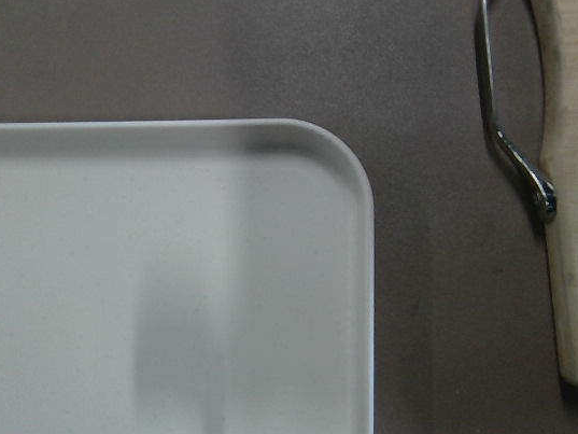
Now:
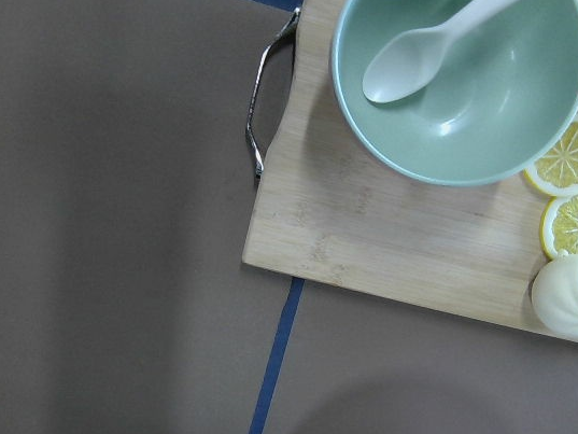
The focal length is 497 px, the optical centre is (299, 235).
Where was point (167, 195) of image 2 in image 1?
[386, 298]
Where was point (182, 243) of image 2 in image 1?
[442, 383]
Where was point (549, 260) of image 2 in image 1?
out of view
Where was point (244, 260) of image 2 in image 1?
out of view
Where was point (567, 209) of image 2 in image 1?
out of view
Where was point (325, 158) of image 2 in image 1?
out of view
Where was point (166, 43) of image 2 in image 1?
[311, 46]
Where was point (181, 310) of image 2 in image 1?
out of view
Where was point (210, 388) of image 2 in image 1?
out of view
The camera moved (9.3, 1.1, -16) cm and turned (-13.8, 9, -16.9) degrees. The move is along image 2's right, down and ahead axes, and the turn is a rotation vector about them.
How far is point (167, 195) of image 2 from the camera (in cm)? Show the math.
Same point in image 1: (386, 298)
Lens distortion: small
Without the rotation = (386, 298) rotated by (13.8, -9, 16.9) degrees = (303, 190)
Parallax in x = 303 - 167 = 136 px
Pixels from centre = 303 - 299 = 4 px
Depth = (focal length · move right - pixels from centre · move ahead) / parallax = (497 · 9.3 - 4 · (-16)) / 136 = (4622.1 - (-64)) / 136 = 4686.1 / 136 = 34.5 cm
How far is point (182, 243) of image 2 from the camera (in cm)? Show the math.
Same point in image 1: (442, 383)
Lens distortion: small
Without the rotation = (442, 383) rotated by (13.8, -9, 16.9) degrees = (328, 280)
Parallax in x = 328 - 182 = 146 px
Pixels from centre = 328 - 299 = 29 px
Depth = (focal length · move right - pixels from centre · move ahead) / parallax = (497 · 9.3 - 29 · (-16)) / 146 = (4622.1 - (-464)) / 146 = 5086.1 / 146 = 34.8 cm
